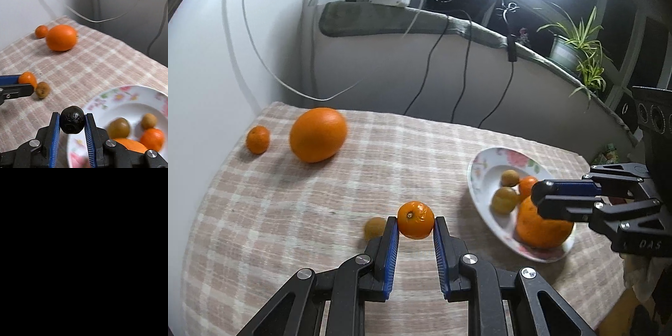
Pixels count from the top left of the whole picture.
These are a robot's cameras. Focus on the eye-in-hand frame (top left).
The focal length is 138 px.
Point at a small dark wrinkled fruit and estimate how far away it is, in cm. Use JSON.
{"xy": [72, 120], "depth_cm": 11.1}
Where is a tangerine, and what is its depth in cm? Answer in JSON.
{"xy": [27, 77], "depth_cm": 18.2}
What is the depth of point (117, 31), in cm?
48.5
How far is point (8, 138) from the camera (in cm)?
20.3
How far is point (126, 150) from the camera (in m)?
0.069
